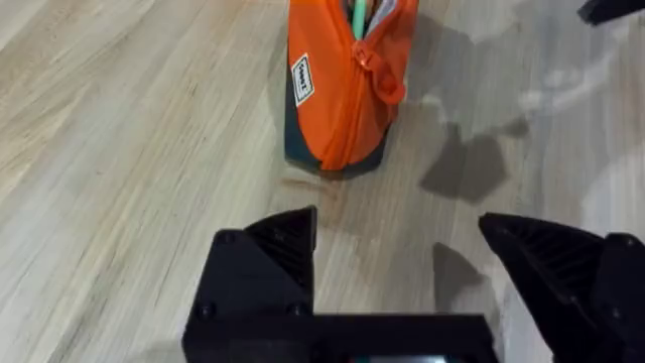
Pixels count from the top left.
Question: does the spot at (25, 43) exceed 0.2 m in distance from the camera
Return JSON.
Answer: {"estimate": true}

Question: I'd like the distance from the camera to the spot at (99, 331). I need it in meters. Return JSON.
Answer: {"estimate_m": 0.245}

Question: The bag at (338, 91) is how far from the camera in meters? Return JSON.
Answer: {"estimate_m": 0.234}

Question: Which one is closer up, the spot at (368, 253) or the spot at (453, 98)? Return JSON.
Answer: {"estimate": "spot at (368, 253)"}

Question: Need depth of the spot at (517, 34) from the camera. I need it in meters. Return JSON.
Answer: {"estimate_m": 0.365}

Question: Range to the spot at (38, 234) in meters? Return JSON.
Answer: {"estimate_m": 0.267}

